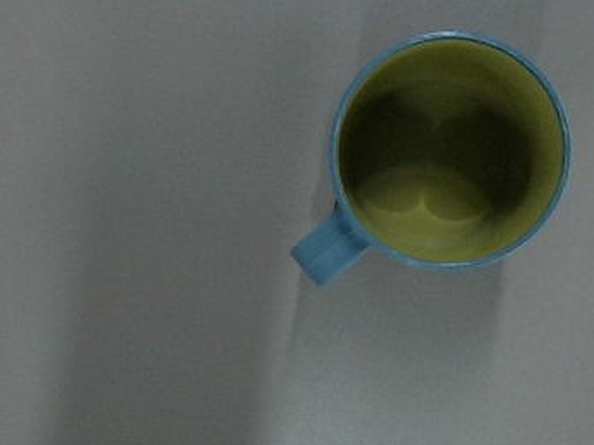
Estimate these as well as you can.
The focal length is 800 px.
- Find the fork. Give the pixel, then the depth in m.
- No fork in this image.
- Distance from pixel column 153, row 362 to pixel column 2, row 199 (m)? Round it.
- 0.10 metres.
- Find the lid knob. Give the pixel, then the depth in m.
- Lid knob not found.
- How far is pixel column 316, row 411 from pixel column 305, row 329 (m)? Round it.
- 0.04 metres.
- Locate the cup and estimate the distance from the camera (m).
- column 454, row 151, 0.36 metres
